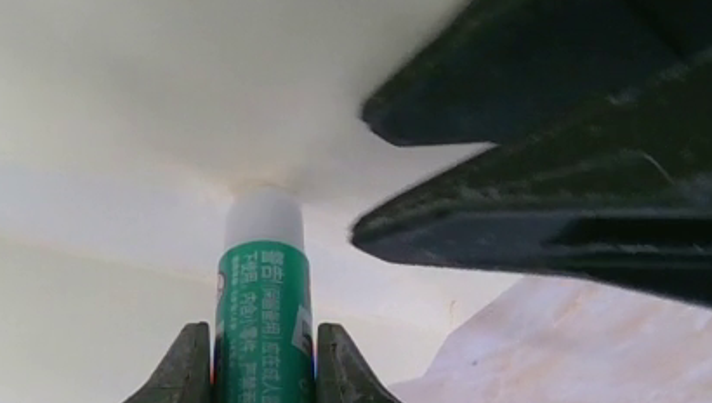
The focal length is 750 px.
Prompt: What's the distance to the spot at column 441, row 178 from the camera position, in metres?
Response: 0.137 m

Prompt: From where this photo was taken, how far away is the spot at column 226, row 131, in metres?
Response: 0.162 m

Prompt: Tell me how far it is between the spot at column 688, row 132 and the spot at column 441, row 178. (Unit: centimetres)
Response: 4.6 cm

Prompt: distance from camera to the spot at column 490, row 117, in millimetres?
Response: 159 mm

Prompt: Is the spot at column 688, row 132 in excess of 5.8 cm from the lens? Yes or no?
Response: Yes

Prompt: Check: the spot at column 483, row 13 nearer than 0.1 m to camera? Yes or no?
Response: No

